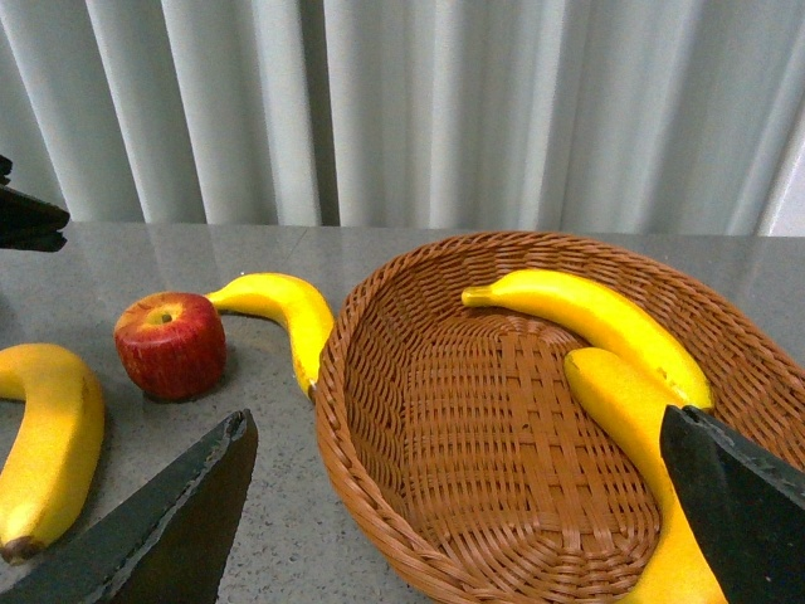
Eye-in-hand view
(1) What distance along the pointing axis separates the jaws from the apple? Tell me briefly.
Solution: 19.6 centimetres.
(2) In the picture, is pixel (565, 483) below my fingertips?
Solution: Yes.
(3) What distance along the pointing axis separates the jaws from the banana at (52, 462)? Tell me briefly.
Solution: 10.6 centimetres.
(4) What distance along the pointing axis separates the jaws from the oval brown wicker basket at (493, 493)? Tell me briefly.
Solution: 10.4 centimetres.
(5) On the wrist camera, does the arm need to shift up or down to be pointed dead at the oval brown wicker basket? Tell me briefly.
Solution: Move down in the image.
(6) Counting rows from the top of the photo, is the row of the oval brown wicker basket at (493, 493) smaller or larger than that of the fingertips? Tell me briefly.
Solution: The row number is larger for the oval brown wicker basket at (493, 493).
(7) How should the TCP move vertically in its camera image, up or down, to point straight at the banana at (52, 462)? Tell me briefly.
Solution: I'd say down.
